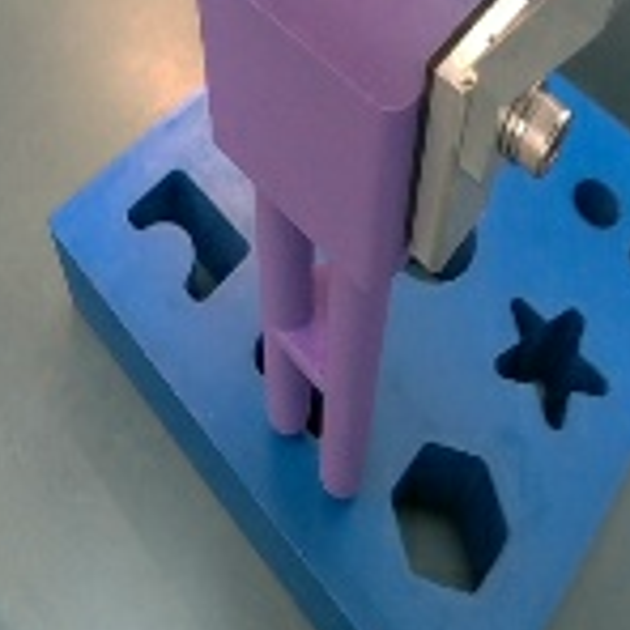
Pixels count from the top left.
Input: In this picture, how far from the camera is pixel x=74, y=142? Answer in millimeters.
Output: Roughly 359 millimeters from the viewpoint.
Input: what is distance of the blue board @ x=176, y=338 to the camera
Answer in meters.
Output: I'd estimate 0.261 meters.
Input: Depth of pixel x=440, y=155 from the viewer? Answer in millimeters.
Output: 118 millimeters, roughly.
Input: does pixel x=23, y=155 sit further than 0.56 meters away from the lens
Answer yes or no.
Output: no
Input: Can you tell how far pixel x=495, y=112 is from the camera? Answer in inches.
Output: Its depth is about 4.3 inches.
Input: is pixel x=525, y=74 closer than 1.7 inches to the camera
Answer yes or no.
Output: no
